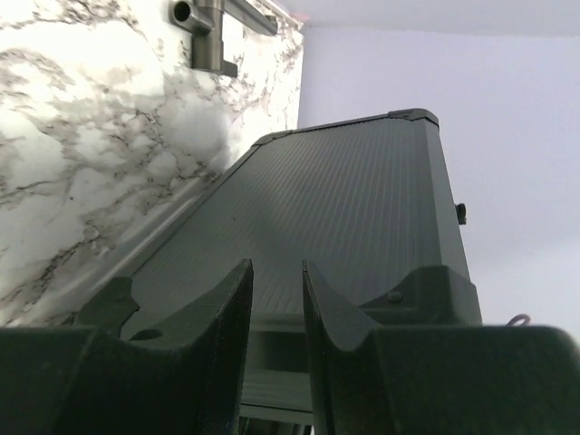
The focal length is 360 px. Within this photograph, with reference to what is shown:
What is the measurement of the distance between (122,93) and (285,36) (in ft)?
1.398

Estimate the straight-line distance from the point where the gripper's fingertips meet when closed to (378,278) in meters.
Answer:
0.060

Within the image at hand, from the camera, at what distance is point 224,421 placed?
87 millimetres

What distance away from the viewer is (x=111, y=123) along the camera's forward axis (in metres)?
0.265

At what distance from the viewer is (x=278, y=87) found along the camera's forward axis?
0.624m

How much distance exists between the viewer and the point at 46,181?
0.220 m

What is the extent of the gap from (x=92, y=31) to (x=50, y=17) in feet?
0.104

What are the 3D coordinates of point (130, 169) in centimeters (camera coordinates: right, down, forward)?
(-13.4, -4.4, 29.2)

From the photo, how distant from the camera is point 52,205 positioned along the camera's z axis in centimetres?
22.6

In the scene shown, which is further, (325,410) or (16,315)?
(16,315)

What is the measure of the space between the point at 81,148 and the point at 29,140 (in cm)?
3.7

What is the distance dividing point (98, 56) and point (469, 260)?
0.823 metres

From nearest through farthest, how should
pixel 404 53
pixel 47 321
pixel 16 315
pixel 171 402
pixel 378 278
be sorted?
pixel 171 402 → pixel 378 278 → pixel 16 315 → pixel 47 321 → pixel 404 53

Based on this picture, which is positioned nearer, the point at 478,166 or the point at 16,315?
the point at 16,315

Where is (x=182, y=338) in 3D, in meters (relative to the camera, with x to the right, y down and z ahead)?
(-0.022, 0.023, 0.070)

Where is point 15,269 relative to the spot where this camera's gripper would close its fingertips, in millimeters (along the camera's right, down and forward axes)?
(-159, 10, 61)

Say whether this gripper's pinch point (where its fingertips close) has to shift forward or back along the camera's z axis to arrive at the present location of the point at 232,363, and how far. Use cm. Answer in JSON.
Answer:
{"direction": "back", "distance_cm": 5.1}

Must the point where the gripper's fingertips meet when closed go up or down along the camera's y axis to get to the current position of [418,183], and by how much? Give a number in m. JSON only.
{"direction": "up", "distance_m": 0.046}

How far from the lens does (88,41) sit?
234mm

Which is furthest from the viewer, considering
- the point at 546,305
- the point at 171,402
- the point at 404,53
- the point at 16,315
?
the point at 546,305

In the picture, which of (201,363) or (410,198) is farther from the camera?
(410,198)

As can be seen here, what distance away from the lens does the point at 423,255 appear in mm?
186

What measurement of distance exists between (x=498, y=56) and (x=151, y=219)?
718mm

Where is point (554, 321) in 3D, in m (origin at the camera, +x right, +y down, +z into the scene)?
(0.599, 0.228, 0.805)

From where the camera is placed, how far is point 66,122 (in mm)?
227

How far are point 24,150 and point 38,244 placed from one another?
2.30 inches

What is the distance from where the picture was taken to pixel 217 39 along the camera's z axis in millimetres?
343
